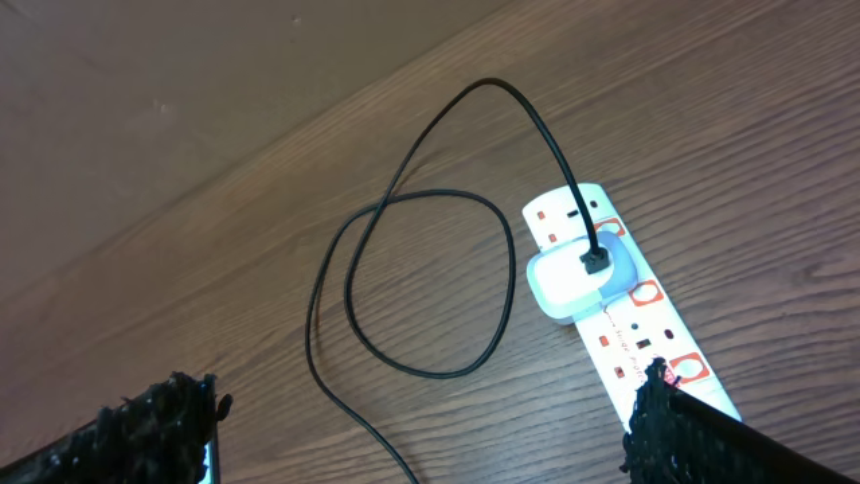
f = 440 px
The side-to-side move that centers the gripper on the white elongated power strip at pixel (637, 331) is fourteen centimetres to the right.
The axial distance from the jaws to the white elongated power strip at pixel (637, 331) is seventeen centimetres.
